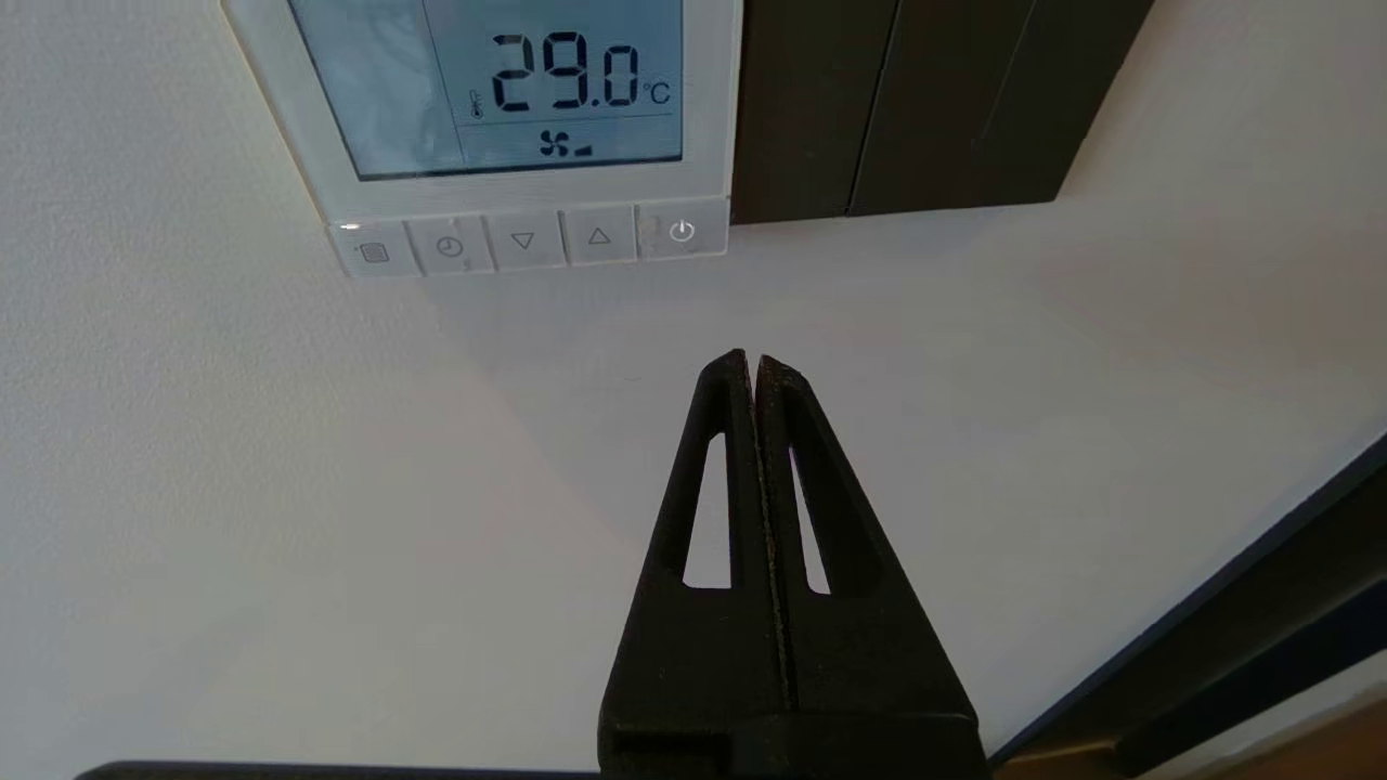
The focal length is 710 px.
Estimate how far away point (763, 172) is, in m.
0.149
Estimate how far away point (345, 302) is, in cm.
17.4
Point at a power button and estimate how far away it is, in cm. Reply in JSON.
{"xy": [682, 231], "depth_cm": 15.0}
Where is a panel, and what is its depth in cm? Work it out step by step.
Pixel: (711, 108)
Opposite edges: (285, 138), (734, 138)
Span in pixels = 734 - 285 = 449 px
Physical span ≈ 8.2 cm
Depth = focal length × physical span / span in pixels = 710 × 8.2 / 449 = 13.0 cm
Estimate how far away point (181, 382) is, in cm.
18.5
